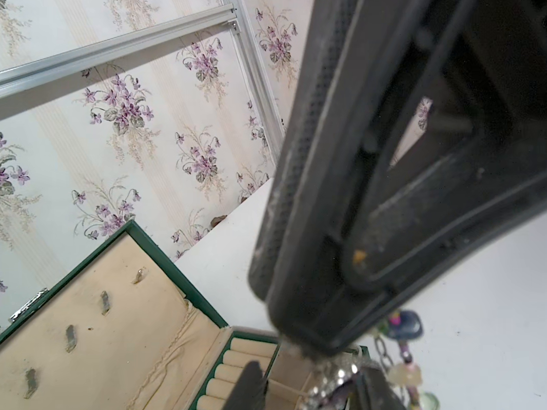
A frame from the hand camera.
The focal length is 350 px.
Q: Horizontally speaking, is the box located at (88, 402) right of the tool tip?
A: No
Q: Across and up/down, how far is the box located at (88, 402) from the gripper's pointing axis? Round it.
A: 8 in to the left, then 9 in down
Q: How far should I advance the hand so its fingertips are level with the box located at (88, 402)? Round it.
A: 5 in
